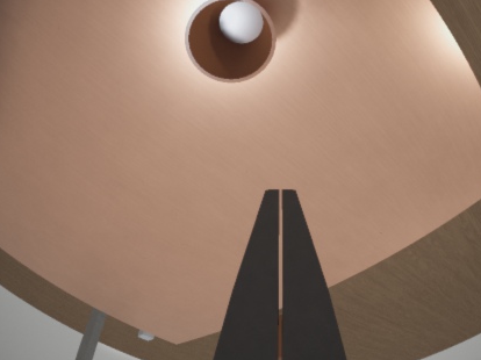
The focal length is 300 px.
[request] From the jaws, how far left or right is the cup at <230, 38>? Give it in cm. Leave out the unit. Use signs: + is right.
[reply] -4.7
[request] how far is the cup at <230, 38> in front of gripper along the direction its pointing
Give it in cm. Leave out the unit.
[reply] 20.8
[request] How much farther forward along the approach axis is the spot at pixel <293, 180> than the fingertips? Give it in cm. Leave out the unit.
[reply] 20.9
[request] What's the forward offset of the spot at pixel <18, 30> from the fingertips along the tool axis? Give it in cm. Leave out the unit.
[reply] 21.3
[request] need to line the fingers up with the spot at pixel <228, 71>, which way, left or right?
[reply] left
